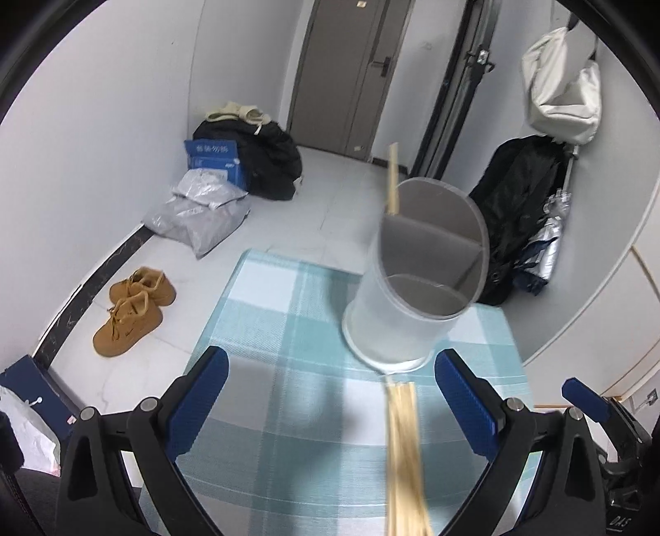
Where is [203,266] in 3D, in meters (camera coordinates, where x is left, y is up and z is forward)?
(0.472, 0.056, 0.875)

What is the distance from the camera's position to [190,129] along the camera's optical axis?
0.939 meters

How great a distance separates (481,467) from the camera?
183 millimetres

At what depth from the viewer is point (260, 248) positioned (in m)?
1.020

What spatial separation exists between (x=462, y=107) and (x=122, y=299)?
1285 millimetres

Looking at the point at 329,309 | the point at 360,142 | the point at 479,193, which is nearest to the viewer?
the point at 329,309

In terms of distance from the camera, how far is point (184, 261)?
872mm

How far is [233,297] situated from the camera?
0.950ft

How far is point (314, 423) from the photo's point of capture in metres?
0.207

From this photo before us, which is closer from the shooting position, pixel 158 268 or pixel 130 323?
pixel 130 323

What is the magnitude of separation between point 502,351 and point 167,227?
1.140 metres

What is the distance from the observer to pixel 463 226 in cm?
22.7

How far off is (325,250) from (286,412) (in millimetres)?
927

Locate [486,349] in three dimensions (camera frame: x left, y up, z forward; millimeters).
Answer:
(-229, -100, 312)

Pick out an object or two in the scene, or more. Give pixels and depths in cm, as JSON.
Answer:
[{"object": "white cylindrical divided holder", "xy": [417, 289], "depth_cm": 20.8}, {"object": "teal-and-white checked bench", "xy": [289, 322], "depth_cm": 28.5}]

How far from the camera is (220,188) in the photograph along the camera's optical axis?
1.005m

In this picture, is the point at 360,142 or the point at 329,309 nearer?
the point at 329,309

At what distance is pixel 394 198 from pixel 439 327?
0.121 meters
